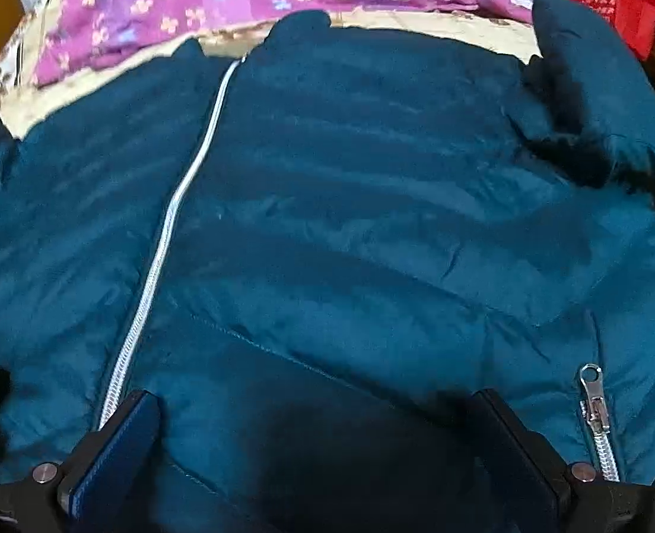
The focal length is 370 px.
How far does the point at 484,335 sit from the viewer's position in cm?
11.7

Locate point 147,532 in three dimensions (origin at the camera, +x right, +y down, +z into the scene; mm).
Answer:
(-52, 78, 77)

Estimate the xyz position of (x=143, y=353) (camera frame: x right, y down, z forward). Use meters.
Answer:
(-0.071, 0.033, 0.126)

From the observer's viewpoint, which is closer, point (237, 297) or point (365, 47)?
point (237, 297)

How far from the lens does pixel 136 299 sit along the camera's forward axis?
0.145 m

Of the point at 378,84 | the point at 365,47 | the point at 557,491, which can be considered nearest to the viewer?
the point at 557,491

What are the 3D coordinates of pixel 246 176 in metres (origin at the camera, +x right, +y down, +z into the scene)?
(-0.044, -0.050, 0.193)

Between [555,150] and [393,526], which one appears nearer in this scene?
[393,526]

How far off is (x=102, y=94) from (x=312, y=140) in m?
0.271

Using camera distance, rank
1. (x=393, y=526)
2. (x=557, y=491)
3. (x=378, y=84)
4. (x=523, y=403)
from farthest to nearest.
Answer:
(x=378, y=84), (x=523, y=403), (x=393, y=526), (x=557, y=491)

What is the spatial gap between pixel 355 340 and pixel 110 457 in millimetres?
82

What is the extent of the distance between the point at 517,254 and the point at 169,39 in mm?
716

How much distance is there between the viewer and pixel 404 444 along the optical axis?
0.315 ft

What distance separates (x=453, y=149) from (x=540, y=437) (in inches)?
6.76

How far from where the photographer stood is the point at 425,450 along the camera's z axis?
9.4 cm

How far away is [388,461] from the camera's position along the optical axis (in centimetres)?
9.2

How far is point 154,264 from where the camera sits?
0.520ft

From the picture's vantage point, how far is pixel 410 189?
173 mm

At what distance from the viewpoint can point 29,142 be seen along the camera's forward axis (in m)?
0.281

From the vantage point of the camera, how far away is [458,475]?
0.089 metres

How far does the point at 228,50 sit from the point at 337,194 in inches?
15.49

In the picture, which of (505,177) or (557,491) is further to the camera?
(505,177)

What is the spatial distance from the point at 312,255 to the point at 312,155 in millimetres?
81
